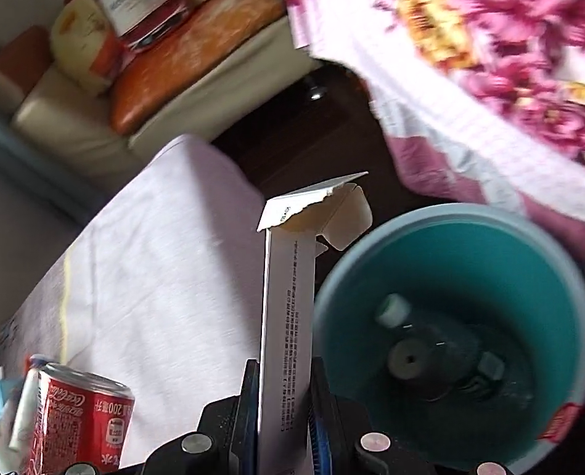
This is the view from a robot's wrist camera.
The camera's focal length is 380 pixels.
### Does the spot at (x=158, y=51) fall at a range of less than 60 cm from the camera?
No.

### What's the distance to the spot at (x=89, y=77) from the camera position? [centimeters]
116.1 cm.

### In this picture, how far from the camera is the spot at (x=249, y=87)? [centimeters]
109.0 cm.

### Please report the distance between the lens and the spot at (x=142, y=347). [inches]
12.9 in.

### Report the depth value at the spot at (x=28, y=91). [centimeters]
92.0 cm.

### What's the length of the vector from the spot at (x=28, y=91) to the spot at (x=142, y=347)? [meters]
1.075 m.

